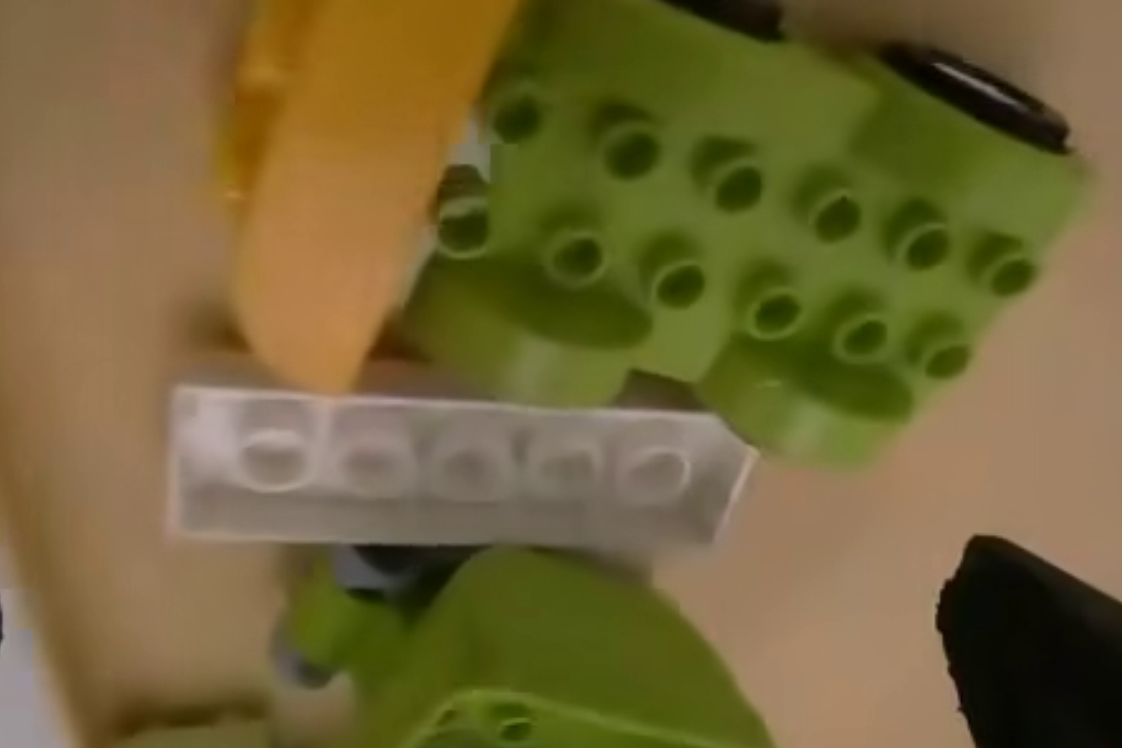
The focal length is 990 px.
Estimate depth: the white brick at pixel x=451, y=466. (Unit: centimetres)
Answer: The depth is 16.3 centimetres.
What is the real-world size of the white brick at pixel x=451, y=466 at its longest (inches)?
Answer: Roughly 3.8 inches at its longest.
